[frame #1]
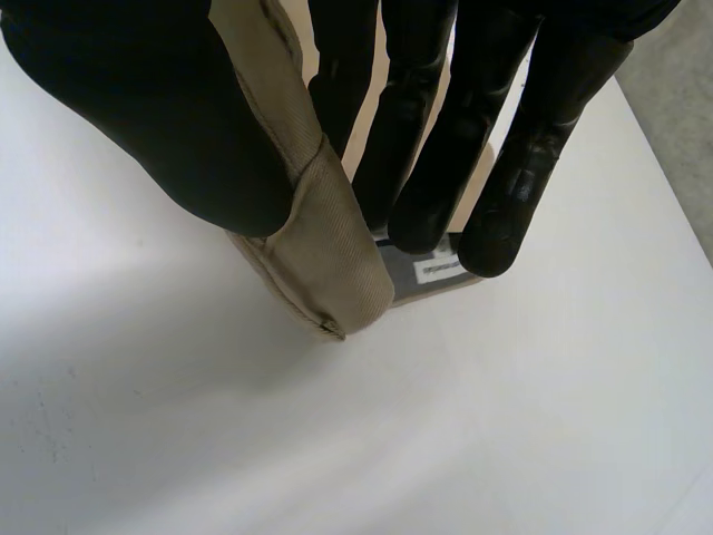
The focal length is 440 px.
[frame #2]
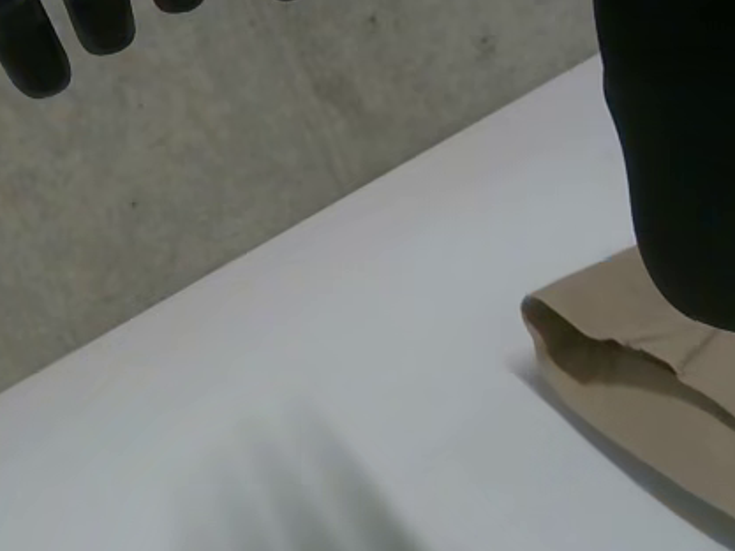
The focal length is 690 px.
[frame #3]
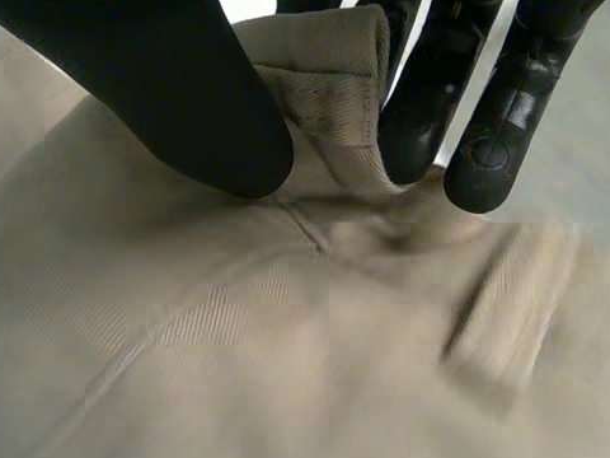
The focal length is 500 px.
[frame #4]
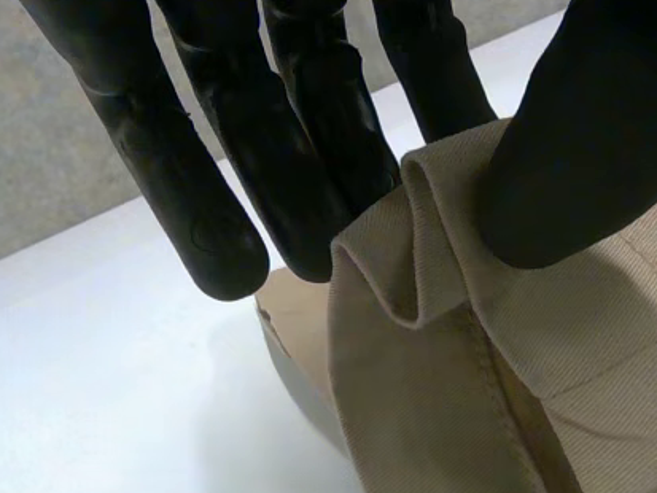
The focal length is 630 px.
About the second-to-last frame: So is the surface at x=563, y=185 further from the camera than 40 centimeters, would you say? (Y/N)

Y

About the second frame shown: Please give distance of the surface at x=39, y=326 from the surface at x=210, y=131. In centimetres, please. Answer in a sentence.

From the surface at x=39, y=326 to the surface at x=210, y=131 it is 25.7 centimeters.

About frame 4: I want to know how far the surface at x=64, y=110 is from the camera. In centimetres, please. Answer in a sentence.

Looking through the camera, the surface at x=64, y=110 is about 67.1 centimeters away.

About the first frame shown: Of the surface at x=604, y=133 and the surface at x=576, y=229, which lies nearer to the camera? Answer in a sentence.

Checking the surface at x=604, y=133 against the surface at x=576, y=229, the one with less depth is the surface at x=576, y=229.

